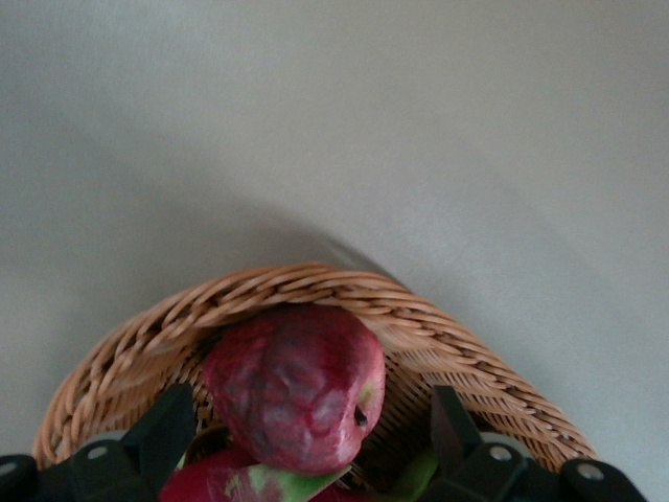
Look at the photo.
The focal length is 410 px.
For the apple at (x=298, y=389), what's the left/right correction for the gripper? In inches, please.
left: 0.2
